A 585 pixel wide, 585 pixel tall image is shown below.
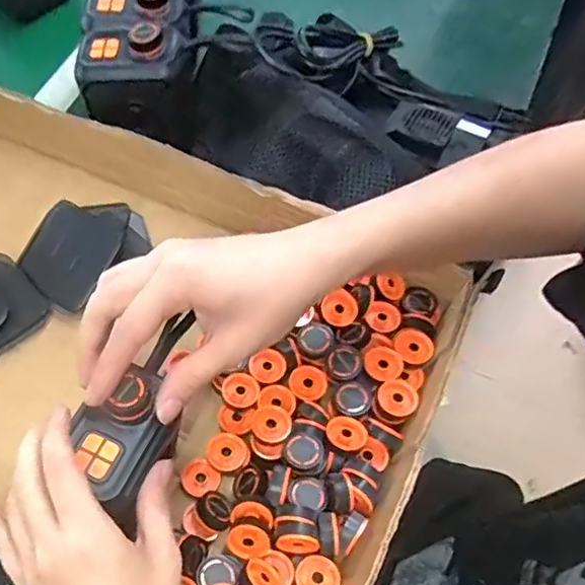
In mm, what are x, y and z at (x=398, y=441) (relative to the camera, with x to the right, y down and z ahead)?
(67, 98, 386)

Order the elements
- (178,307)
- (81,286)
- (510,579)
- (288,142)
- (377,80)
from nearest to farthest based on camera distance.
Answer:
1. (178,307)
2. (510,579)
3. (81,286)
4. (288,142)
5. (377,80)

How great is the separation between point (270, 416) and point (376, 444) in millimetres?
71

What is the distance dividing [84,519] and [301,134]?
1.167 ft

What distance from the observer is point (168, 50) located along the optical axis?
477 mm

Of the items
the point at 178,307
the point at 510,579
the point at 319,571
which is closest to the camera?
the point at 178,307

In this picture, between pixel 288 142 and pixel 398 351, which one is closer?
pixel 398 351

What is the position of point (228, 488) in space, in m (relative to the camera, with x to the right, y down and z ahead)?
(-0.042, 0.131, 0.378)

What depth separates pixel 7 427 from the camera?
14.69 inches

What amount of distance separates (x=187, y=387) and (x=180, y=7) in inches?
14.17

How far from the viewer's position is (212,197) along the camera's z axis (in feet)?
1.606

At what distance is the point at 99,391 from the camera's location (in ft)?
0.948

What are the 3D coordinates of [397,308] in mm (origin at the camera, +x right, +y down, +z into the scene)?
(74, 16, 457)

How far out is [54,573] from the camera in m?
0.243

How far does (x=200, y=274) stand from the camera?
289 millimetres

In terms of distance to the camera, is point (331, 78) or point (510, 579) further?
point (331, 78)

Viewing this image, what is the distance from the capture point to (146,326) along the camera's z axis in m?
0.287

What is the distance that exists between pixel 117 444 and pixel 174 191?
26.5 centimetres

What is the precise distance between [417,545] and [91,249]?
0.362 meters

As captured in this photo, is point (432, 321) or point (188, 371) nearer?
point (188, 371)

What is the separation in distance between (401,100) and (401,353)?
0.242 meters

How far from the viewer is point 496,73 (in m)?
0.693

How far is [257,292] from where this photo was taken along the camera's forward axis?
298mm
